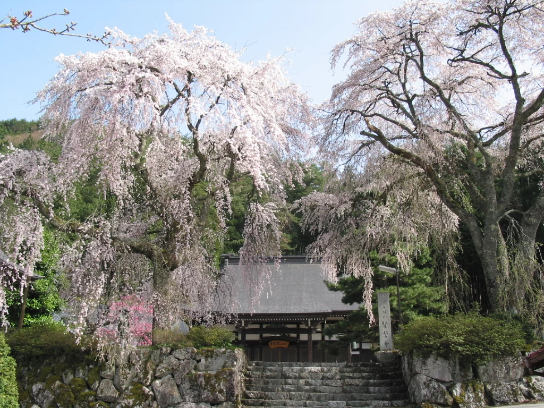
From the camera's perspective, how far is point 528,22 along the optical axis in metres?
9.02

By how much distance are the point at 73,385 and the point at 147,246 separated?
268 centimetres

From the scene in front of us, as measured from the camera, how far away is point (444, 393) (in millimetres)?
7508

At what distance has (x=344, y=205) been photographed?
10.6 meters

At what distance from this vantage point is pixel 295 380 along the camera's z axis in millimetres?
8883

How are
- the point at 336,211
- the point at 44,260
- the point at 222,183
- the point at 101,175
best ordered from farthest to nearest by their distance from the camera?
the point at 44,260
the point at 336,211
the point at 222,183
the point at 101,175

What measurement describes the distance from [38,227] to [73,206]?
40.9 ft

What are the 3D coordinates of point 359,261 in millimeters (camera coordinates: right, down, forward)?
(1940, 1280, 10414)

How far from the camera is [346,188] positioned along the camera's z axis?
10508 millimetres

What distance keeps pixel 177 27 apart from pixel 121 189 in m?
3.07

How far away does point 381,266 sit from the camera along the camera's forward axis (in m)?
10.3

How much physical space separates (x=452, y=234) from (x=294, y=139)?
4421 millimetres

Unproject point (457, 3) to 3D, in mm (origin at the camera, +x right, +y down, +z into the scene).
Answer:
(3566, -3841, 9008)

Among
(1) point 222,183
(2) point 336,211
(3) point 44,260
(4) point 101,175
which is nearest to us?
(4) point 101,175

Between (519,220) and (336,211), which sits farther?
(519,220)

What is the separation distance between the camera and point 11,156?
7168 mm

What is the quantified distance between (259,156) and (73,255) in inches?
133

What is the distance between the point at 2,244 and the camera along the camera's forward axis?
6.98 m

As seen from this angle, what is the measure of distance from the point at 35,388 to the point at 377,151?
7894mm

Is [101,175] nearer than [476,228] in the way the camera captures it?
Yes

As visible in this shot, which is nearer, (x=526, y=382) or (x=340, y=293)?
(x=526, y=382)

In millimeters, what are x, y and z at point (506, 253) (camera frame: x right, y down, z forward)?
(3971, 832, 7941)

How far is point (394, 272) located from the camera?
10.8 metres
